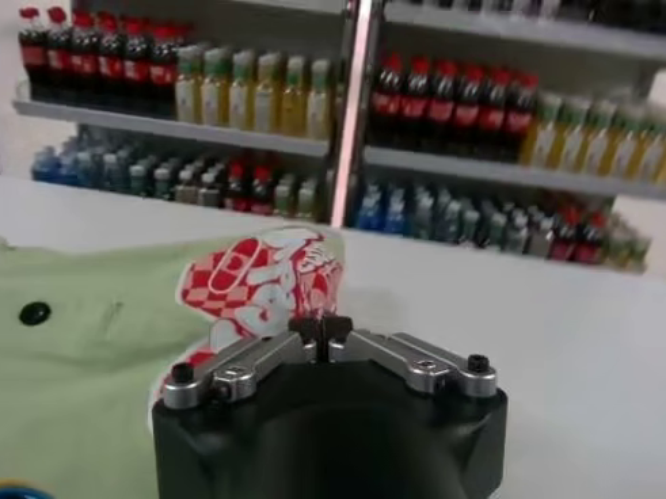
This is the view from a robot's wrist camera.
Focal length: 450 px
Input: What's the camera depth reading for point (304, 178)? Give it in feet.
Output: Looks like 4.7 ft.
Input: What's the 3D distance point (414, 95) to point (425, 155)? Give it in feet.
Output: Best guess: 0.5 ft.
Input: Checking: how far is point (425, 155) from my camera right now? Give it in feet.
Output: Somewhere near 4.0 ft.
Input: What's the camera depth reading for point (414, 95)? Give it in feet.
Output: I'd estimate 3.9 ft.
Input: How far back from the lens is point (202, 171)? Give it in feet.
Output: Roughly 4.6 ft.
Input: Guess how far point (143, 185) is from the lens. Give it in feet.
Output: About 4.4 ft from the camera.
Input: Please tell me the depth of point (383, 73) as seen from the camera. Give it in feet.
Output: It's roughly 3.9 ft from the lens.
